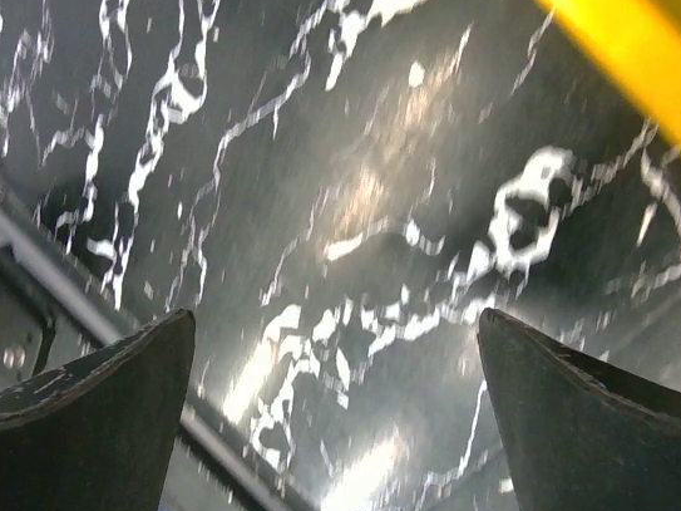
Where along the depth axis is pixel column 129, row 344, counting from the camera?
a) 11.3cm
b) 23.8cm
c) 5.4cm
a
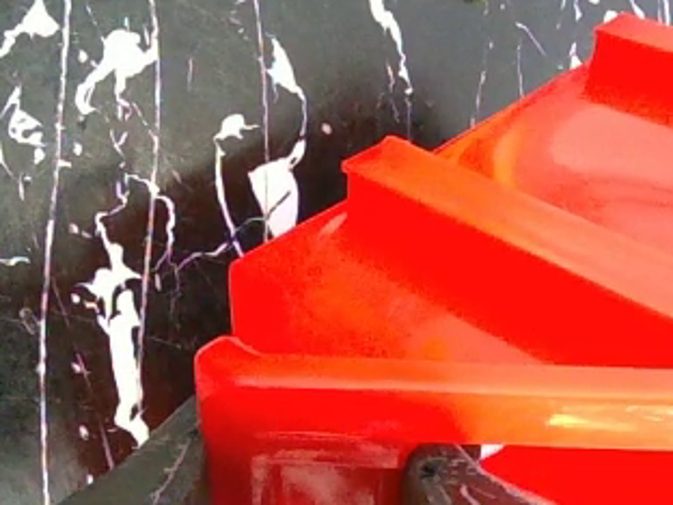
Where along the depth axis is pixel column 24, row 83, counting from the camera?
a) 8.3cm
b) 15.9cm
b
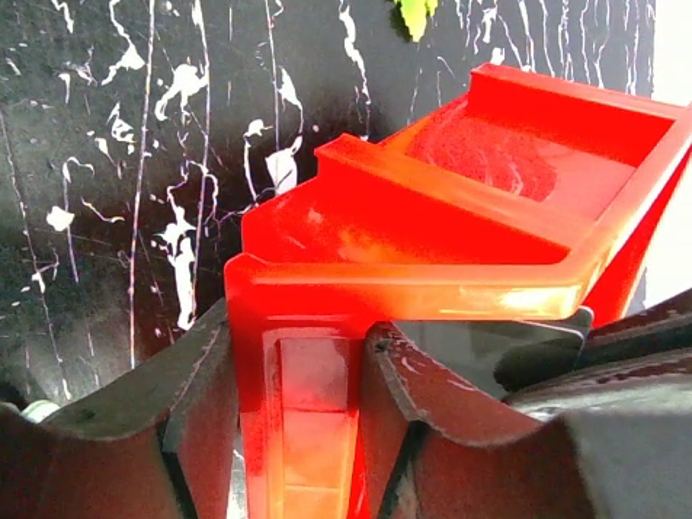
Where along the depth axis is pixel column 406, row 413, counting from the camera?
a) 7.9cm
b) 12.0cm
a
